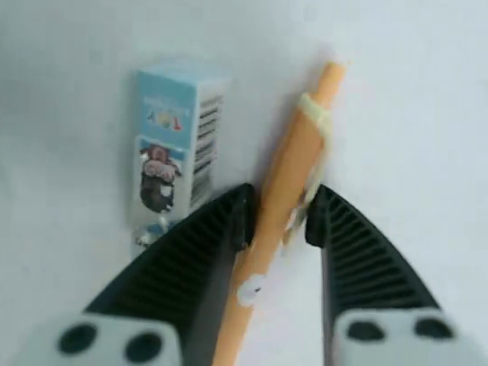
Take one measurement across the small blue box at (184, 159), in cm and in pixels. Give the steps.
Physical size ≈ 2.5 cm
Edges: (132, 156), (214, 162)
Size in pixels = √((214 − 132)² + (162 − 156)²) = 82 px
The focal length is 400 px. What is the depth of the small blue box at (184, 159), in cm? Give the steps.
Distance = focal length × physical size ÷ size in pixels = 400 × 2.5 ÷ 82 = 12.2 cm
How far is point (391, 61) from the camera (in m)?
0.12
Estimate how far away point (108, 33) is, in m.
0.12
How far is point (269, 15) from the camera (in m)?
0.12
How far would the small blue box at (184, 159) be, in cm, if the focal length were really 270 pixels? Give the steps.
Distance = focal length × physical size ÷ size in pixels = 270 × 2.5 ÷ 82 = 8.2 cm
